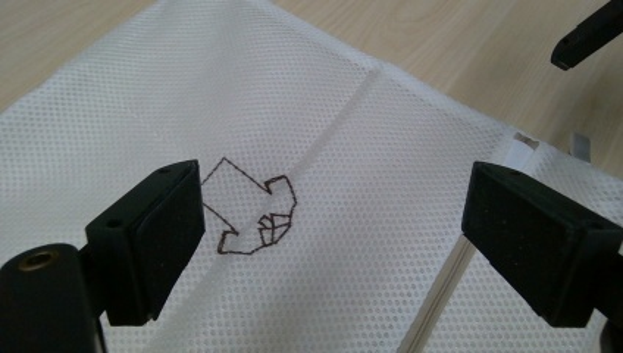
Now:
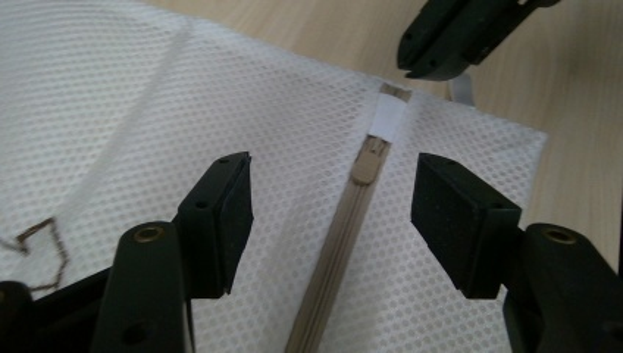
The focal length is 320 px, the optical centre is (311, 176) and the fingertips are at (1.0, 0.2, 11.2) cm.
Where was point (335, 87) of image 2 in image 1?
[480, 128]
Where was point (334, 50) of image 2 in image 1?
[479, 100]
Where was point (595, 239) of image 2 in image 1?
out of view
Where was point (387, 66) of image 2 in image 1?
[519, 120]
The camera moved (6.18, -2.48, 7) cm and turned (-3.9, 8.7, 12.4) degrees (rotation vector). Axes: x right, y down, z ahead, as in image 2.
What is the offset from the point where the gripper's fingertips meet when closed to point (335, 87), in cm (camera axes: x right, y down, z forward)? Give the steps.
Same point in image 1: (480, 128)
Lens distortion: small
Without the rotation = (480, 128) rotated by (3.9, -8.7, -12.4) degrees = (409, 81)
Parallax in x = 409 − 335 = 74 px
Pixels from centre = 409 − 311 = 98 px
Depth = (focal length × move right − pixels from centre × move ahead) / parallax = (320 × 6.18 − 98 × 7) / 74 = (1977.6 − 686) / 74 = 1291.6 / 74 = 17.5 cm
Right of the camera = (x − centre x) × depth / focal length = (335 − 311) × 17.5 / 320 = 1.3 cm
Down from the camera = (y − centre y) × depth / focal length = (87 − 176) × 17.5 / 320 = -4.9 cm
From the fingertips = (right, down, depth) − fingertips = (1.3, -4.9, 17.5) − (1.0, 0.2, 11.2) = (0.3, -5.1, 6.3) cm
Would closing now pinch that exact spot? no
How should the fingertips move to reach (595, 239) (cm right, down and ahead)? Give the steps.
Same point in image 1: out of view, so can't triangulate
Estimated depth ≈ 15.8 cm
Right of the camera ≈ 14.2 cm
Down from the camera ≈ 3.1 cm
From the fingertips = (right, down, depth) − fingertips = (14.2, 3.1, 15.8) − (1.0, 0.2, 11.2) = (13.2, 2.9, 4.6) cm
Would closing now pinch that exact spot? no
